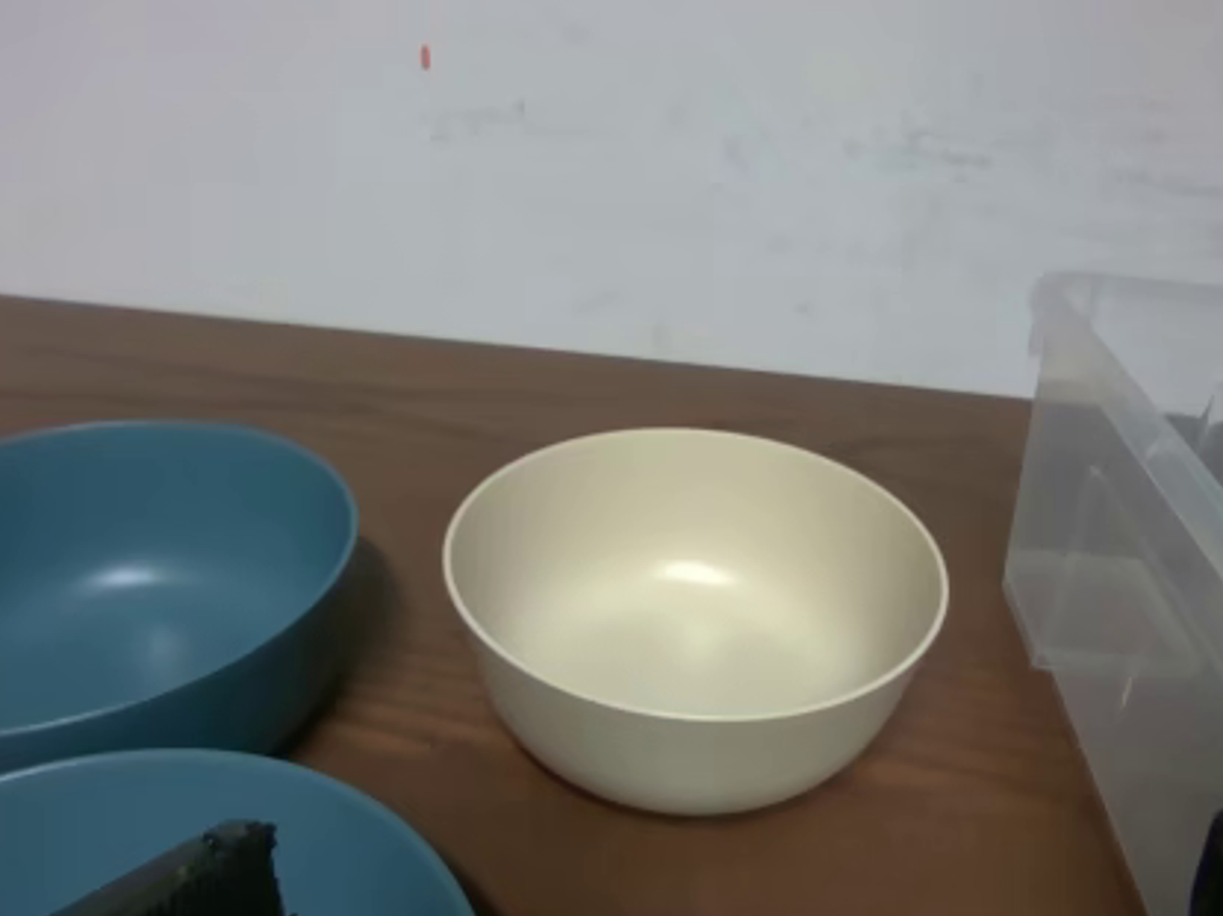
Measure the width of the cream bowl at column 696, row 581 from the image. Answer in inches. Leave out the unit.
6.1
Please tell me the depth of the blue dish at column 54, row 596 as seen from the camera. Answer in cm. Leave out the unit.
35.8
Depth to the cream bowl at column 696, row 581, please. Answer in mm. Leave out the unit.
400
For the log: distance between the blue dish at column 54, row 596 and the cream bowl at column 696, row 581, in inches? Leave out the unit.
9.6
